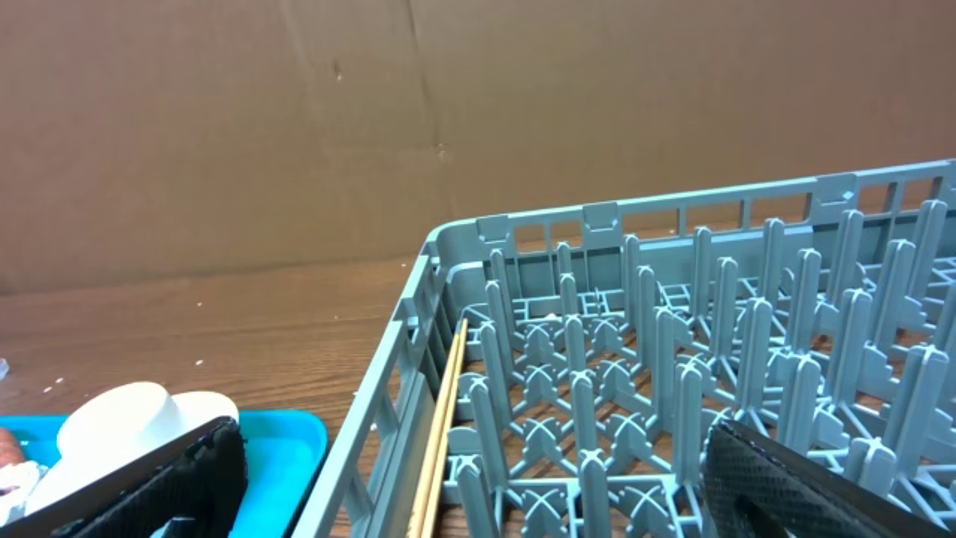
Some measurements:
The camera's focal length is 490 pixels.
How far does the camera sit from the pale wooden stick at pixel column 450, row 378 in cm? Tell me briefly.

Roughly 35.1 centimetres.

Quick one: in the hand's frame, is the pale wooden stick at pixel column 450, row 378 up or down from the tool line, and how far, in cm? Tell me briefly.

It's 14.8 centimetres down in the gripper's frame.

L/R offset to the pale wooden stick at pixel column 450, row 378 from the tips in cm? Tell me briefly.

Something like 1.8 centimetres to the left.

